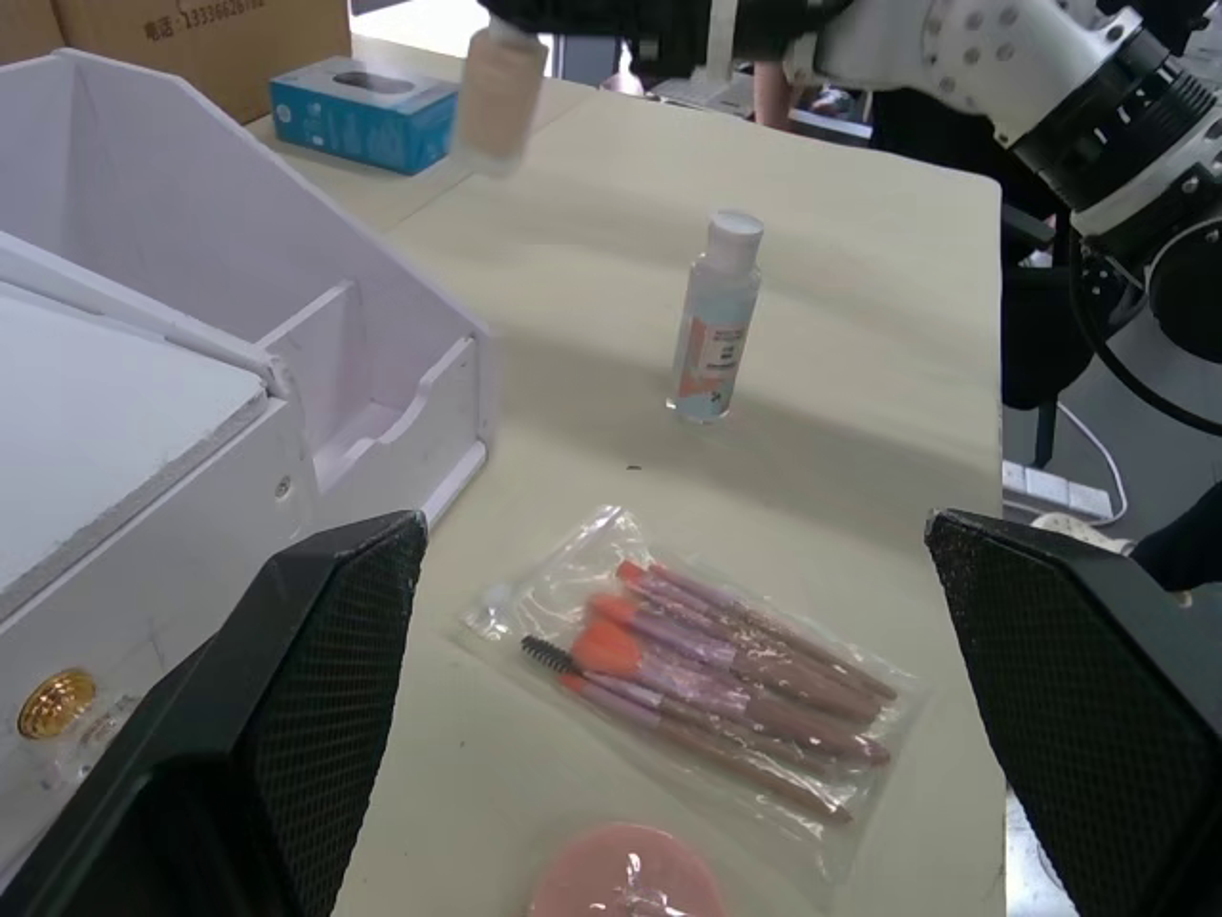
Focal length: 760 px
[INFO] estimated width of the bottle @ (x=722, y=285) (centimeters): 3.1
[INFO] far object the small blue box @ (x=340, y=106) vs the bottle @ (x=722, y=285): small blue box
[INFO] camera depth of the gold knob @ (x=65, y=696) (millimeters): 152
